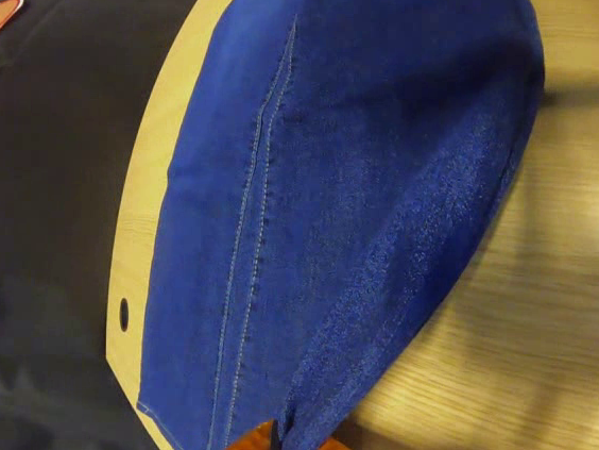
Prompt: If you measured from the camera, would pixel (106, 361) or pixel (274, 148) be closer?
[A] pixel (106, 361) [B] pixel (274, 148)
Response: B

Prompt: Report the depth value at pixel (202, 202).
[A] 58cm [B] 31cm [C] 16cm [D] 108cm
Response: B

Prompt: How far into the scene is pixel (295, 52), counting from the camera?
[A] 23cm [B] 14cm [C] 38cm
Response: A

